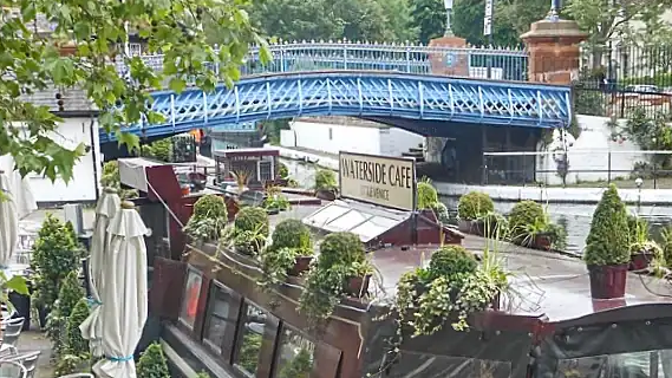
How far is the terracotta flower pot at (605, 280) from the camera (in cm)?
1003.1
